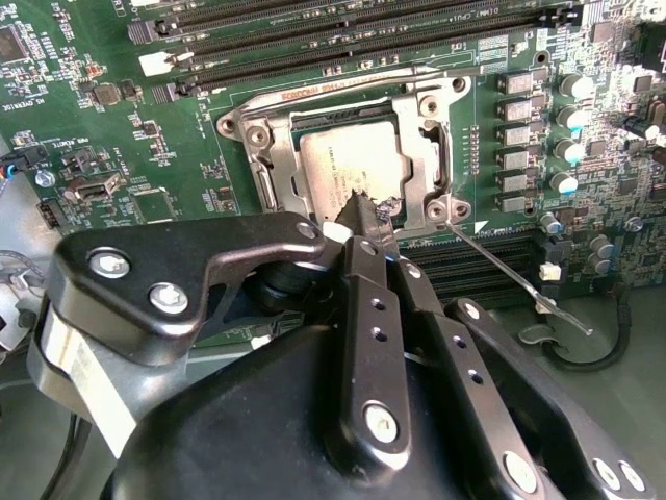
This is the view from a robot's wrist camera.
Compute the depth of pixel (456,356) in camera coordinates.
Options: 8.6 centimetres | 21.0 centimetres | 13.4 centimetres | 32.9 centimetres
8.6 centimetres
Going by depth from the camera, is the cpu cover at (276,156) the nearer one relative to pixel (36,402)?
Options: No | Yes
Yes
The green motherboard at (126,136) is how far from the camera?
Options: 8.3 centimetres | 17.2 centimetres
17.2 centimetres
